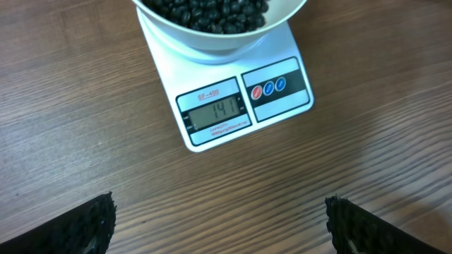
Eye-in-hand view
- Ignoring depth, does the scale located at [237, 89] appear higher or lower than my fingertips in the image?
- In the image, the scale located at [237, 89] appears higher than the fingertips.
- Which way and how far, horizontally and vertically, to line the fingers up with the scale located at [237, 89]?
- Slide 0.012 m to the right and 0.002 m up.
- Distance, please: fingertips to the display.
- 0.151 m from the fingertips.
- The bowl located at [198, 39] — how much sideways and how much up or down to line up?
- Roughly 0.020 m to the left and 0.056 m up.
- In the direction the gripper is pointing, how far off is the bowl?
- Close to 0.110 m.
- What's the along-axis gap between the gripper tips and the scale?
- Around 0.165 m forward.
